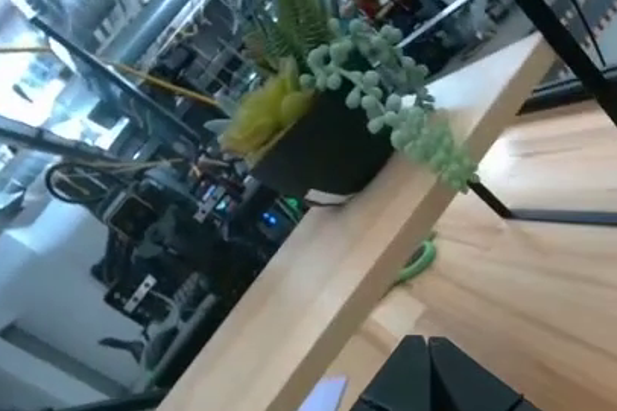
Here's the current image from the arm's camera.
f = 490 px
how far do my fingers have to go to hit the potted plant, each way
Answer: 3.5 centimetres left, then 4.3 centimetres up, then 19.1 centimetres forward
